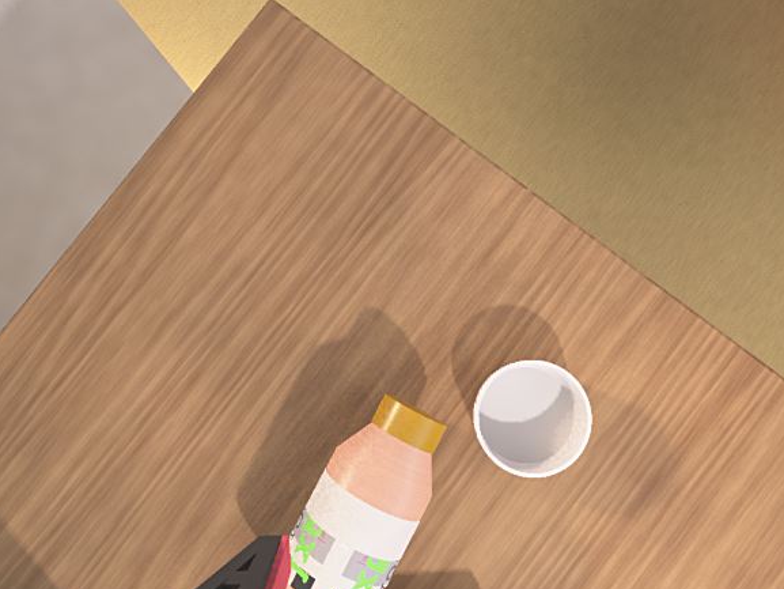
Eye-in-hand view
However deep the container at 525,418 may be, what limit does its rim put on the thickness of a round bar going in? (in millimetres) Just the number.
47
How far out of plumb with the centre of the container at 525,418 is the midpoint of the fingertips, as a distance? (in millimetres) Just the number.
27
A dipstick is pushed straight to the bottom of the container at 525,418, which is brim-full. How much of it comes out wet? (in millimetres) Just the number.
18
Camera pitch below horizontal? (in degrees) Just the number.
82
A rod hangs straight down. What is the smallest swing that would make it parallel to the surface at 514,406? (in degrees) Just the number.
90
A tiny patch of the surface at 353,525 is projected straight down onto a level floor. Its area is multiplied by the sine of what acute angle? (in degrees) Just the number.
86
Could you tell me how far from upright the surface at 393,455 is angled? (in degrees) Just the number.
63
